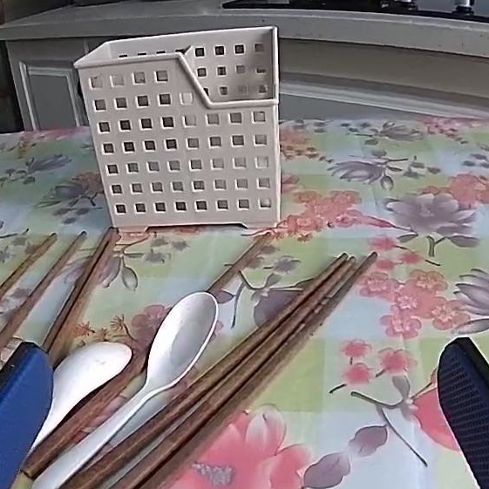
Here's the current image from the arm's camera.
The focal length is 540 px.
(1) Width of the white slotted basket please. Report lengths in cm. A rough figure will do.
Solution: Around 14 cm, I'd say.
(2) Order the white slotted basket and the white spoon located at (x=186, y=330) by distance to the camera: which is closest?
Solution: The nearer one is the white spoon.
